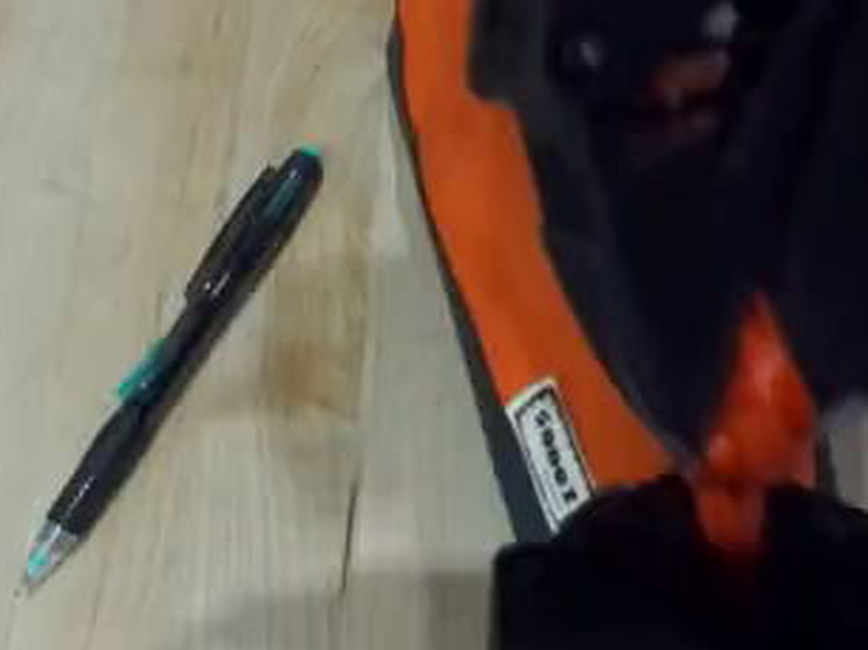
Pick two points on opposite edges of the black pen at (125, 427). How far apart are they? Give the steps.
Real size ~ 14.7 cm
Opposite edges: (24, 580), (310, 150)
Size in pixels = sqrt((310 - 24)**2 + (580 - 150)**2) = 516 px
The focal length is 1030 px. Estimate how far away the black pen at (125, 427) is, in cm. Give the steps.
Distance = focal length * real size / size in pixels = 1030 * 14.7 / 516 = 29.3 cm
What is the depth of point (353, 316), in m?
0.30
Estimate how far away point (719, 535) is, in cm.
17.7
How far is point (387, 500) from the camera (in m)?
0.28
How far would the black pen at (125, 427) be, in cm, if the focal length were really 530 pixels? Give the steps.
Distance = focal length * real size / size in pixels = 530 * 14.7 / 516 = 15.1 cm
